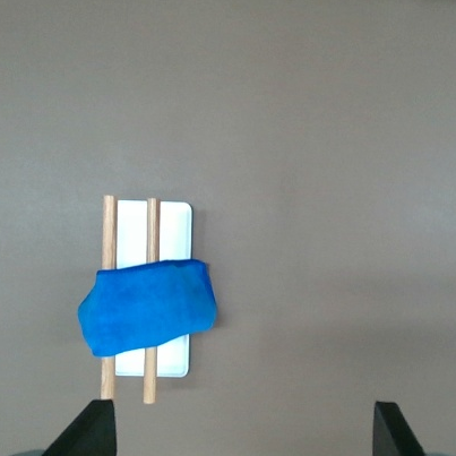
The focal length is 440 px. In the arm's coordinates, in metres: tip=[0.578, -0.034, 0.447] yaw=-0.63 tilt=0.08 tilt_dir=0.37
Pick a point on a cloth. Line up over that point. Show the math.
Cloth: at (146, 306)
Where the gripper would land: (250, 301)
Error right in the image ≈ -0.116 m
Error up in the image ≈ 0.011 m
Image right, in the arm's axes = (cos(yaw), sin(yaw)) = (cos(-0.63), sin(-0.63)) = (0.808, -0.589)
Image up, in the arm's axes = (-sin(yaw), cos(yaw)) = (0.589, 0.808)
Move = error right · image right + error up · image up = -0.116 · (0.808, -0.589) + 0.011 · (0.589, 0.808) = (-0.087, 0.077) m
New position = tip + move = (0.578, -0.034) + (-0.087, 0.077) = (0.491, 0.043) m
Distance to move = √((-0.087)² + 0.077²) = 0.116 m
Lined up to begin with (within 0.02 m)? 0.116 ≥ 0.02, so no
